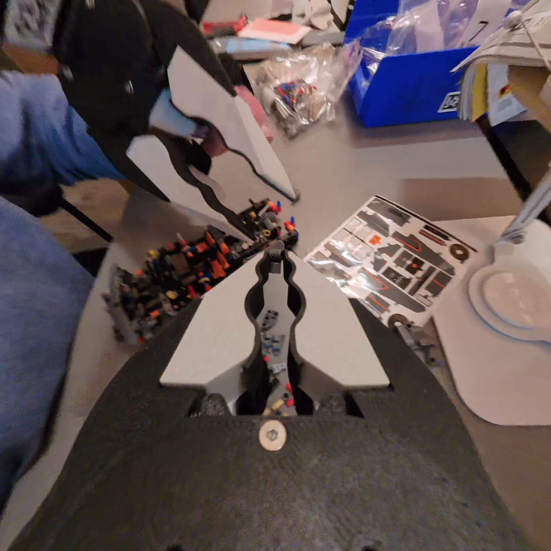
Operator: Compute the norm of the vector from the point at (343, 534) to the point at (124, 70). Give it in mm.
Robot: It comes to 213 mm.
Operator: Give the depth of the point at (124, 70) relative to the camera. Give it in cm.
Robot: The depth is 13 cm.
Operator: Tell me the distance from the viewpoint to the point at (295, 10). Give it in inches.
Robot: It's 26 in away.
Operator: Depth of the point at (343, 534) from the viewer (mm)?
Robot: 38 mm or so.
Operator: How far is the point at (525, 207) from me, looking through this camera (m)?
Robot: It's roughly 0.22 m from the lens.
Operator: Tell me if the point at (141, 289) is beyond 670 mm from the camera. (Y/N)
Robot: N
